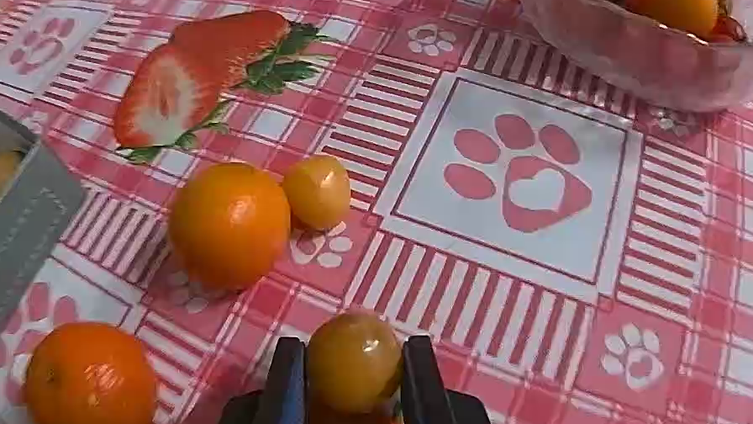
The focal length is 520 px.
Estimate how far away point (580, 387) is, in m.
0.122
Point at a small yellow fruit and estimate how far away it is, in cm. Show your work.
Position in the image: (318, 182)
Edges: (306, 157), (331, 227)
Size in pixels = √((331 − 306)² + (227 − 157)²) = 74 px
True size ≈ 2.1 cm
Distance from the camera = focal length × true size ÷ size in pixels = 520 × 2.1 ÷ 74 = 14.8 cm
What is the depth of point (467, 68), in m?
0.180
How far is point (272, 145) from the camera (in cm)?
17.4
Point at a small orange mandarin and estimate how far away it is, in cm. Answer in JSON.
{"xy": [90, 387], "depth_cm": 11.0}
